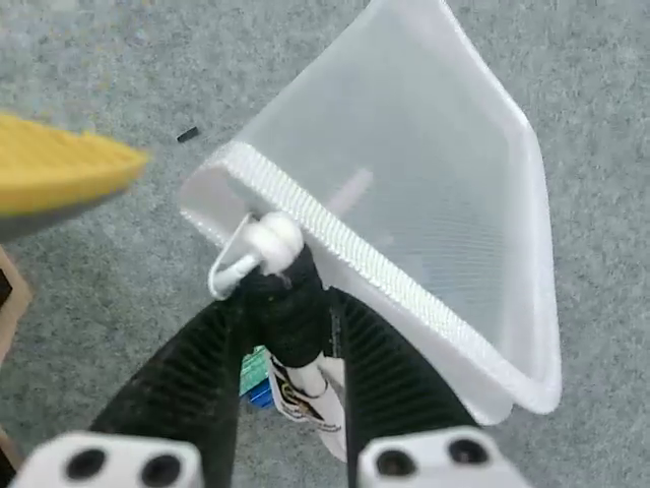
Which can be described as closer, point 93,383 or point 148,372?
point 148,372

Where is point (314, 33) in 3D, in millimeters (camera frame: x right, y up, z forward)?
(-3, 120, 269)

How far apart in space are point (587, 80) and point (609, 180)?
0.218 ft

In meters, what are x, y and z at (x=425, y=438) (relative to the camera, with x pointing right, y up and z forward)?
(0.018, -0.033, 0.078)

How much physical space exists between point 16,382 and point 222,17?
232 millimetres

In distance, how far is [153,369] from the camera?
9.5 cm

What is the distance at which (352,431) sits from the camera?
3.30 inches

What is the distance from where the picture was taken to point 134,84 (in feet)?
0.832

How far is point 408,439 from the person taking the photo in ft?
0.255

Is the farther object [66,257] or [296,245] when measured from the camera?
[66,257]

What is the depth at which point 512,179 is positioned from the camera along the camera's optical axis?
0.939 feet

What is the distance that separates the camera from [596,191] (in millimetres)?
304

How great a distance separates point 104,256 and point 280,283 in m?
0.175

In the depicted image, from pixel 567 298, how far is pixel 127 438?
0.989 feet

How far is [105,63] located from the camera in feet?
0.822

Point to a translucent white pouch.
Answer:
(405, 183)

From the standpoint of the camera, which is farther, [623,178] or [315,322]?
[623,178]

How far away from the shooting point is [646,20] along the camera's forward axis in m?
0.301
